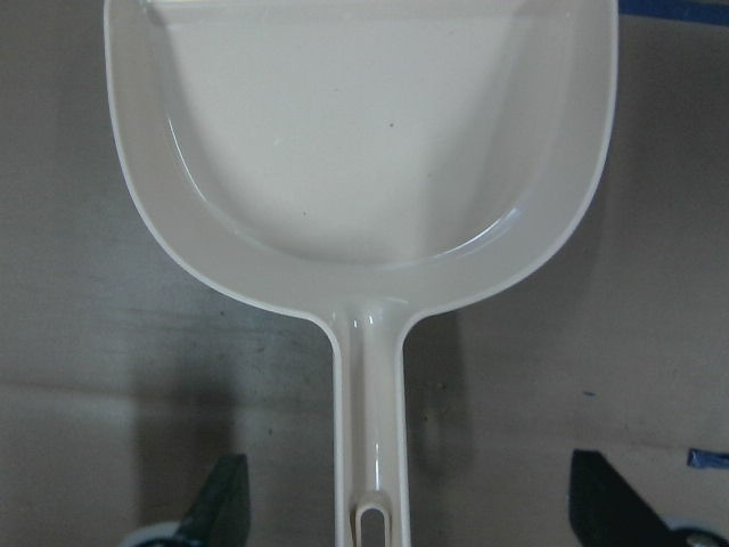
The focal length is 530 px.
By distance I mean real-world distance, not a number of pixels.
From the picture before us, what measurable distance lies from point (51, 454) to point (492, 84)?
12.72 inches

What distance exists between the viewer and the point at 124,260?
0.954 feet

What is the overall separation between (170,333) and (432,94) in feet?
0.633

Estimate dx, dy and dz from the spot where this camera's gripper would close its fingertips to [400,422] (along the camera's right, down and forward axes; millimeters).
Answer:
(2, 4, 60)

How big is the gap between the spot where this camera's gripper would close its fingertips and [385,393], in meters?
0.063

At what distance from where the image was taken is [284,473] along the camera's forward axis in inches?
12.16

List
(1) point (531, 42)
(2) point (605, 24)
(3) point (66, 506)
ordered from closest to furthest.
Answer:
1. (2) point (605, 24)
2. (1) point (531, 42)
3. (3) point (66, 506)

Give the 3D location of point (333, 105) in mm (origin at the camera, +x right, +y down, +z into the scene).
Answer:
(-18, -87, 275)

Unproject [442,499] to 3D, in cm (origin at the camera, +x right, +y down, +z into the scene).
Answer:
(4.4, 13.3, 31.1)

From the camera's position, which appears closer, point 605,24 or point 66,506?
point 605,24

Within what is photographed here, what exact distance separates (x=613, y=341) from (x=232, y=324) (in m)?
0.212

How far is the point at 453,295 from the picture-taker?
23.2 centimetres

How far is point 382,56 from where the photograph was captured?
271 millimetres

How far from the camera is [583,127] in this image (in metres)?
0.248

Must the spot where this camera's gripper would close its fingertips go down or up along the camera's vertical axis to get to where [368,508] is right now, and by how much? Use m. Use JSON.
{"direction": "down", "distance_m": 0.040}

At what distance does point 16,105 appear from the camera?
10.95 inches

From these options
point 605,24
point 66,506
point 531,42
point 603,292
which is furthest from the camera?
point 66,506

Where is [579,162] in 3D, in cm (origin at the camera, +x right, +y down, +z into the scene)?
(9.8, -5.1, 24.4)

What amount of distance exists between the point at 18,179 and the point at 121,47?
0.324 ft

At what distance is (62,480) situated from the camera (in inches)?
12.22

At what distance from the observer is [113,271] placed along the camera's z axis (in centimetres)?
29.2

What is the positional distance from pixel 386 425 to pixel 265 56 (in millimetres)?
191

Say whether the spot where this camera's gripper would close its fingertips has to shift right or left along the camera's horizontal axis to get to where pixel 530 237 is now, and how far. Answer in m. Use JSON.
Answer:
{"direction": "right", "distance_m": 0.064}

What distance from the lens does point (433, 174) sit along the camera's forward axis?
281 mm

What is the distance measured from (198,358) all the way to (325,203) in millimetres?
113

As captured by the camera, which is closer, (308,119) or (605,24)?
(605,24)

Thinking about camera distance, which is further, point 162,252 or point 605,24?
point 162,252
